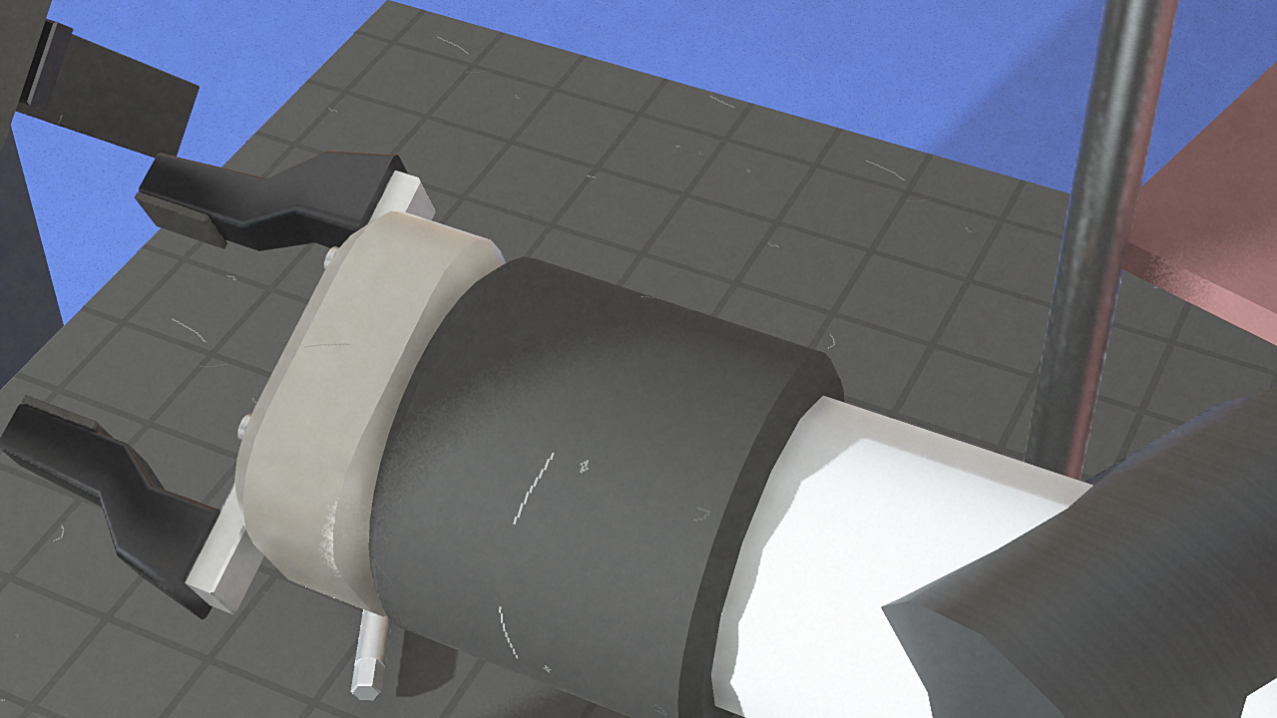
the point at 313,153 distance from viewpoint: 849 mm
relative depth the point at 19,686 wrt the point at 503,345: 308 mm
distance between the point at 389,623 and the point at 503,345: 326 mm
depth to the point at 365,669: 645 mm
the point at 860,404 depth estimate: 746 mm
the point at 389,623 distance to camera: 661 mm
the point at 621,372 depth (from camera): 347 mm
